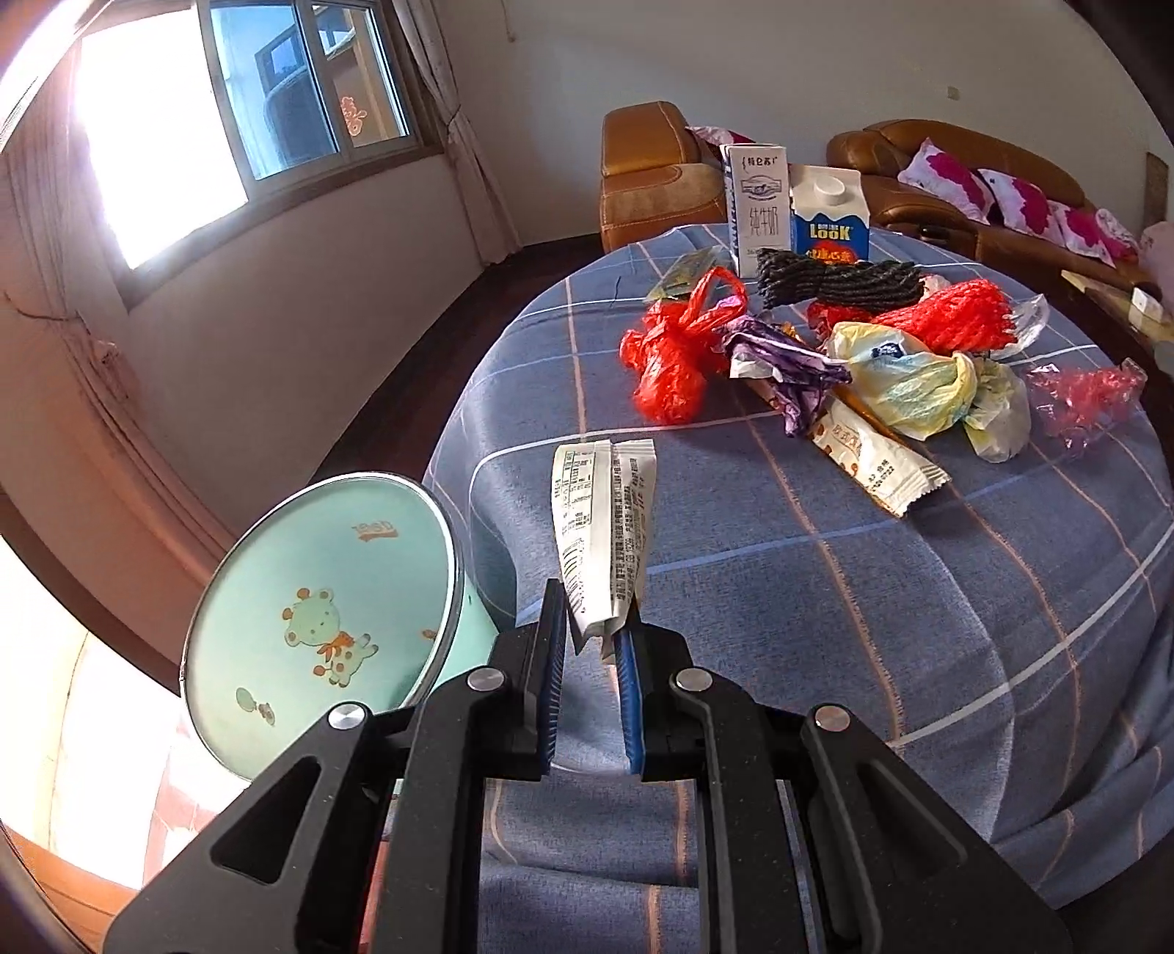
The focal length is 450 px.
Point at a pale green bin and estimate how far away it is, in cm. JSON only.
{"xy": [316, 609], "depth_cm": 32.2}
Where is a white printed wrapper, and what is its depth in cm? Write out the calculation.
Location: (602, 525)
Edges: (555, 540), (650, 540)
Apparent size = 650 - 555 = 95 px
Physical size ≈ 2.6 cm
Depth = focal length × physical size / apparent size = 450 × 2.6 / 95 = 12.3 cm
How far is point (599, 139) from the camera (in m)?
1.956
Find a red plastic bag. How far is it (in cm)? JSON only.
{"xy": [672, 352], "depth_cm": 22.0}
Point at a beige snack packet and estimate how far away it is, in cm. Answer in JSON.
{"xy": [872, 461], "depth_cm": 17.7}
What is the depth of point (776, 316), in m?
0.314
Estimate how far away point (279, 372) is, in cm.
106.8
